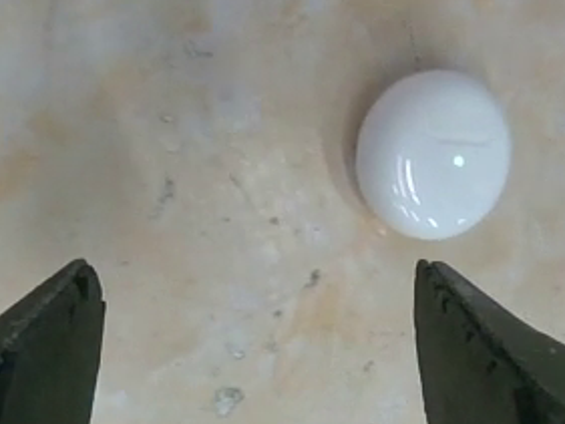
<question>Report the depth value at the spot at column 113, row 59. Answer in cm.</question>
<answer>about 19.5 cm</answer>
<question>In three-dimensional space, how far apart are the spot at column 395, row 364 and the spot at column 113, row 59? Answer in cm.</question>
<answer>about 13.3 cm</answer>
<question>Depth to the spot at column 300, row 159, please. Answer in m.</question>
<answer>about 0.224 m</answer>
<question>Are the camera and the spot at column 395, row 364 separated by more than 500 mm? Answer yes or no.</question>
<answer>no</answer>
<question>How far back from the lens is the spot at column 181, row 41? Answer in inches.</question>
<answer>about 7.9 in</answer>
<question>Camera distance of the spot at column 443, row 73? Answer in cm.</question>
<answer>about 22.5 cm</answer>
